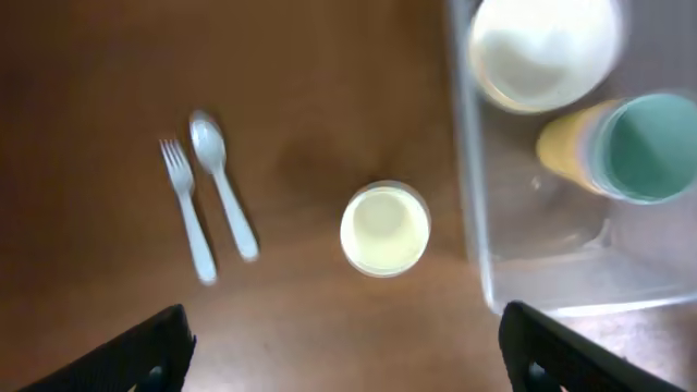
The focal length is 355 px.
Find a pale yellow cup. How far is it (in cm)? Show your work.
Location: (383, 228)
Opposite edges: (340, 228), (430, 228)
Size in the image = 430 - 340 = 90 px
Physical size ≈ 7.9 cm
Distance from the camera = focal length * physical size / size in the image = 355 * 7.9 / 90 = 31.2 cm
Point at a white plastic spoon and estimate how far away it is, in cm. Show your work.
Location: (222, 186)
Opposite edges: (198, 111), (246, 261)
Size in the image = sqrt((246 - 198)^2 + (261 - 111)^2) = 157 px
Physical size ≈ 17.4 cm
Distance from the camera = focal length * physical size / size in the image = 355 * 17.4 / 157 = 39.3 cm
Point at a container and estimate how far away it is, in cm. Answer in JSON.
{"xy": [469, 163], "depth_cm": 37.7}
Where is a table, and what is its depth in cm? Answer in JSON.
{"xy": [326, 88], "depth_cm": 37.6}
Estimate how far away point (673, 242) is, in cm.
37.5
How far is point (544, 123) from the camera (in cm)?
36.7
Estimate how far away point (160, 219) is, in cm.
40.5
